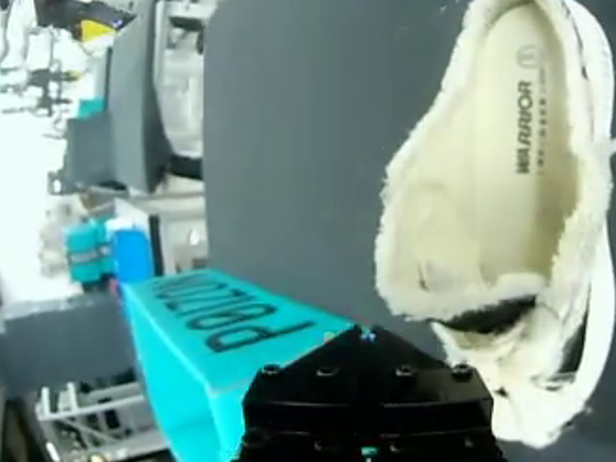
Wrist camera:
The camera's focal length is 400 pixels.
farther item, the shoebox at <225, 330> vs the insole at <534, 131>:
The shoebox
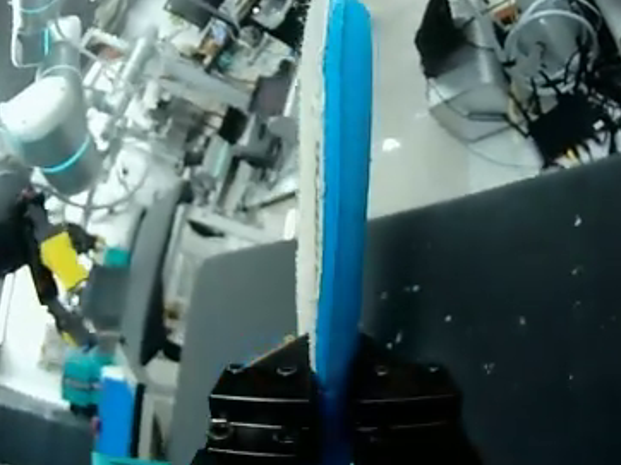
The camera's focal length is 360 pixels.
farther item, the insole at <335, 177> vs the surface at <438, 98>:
The surface at <438, 98>
